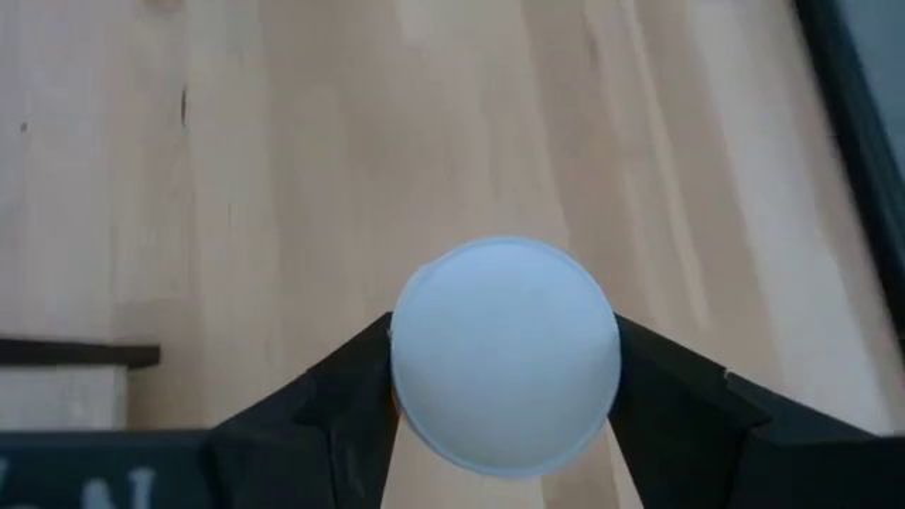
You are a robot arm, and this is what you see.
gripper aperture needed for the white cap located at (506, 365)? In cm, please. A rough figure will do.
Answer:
4 centimeters
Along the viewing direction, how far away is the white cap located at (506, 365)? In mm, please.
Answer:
88 millimeters
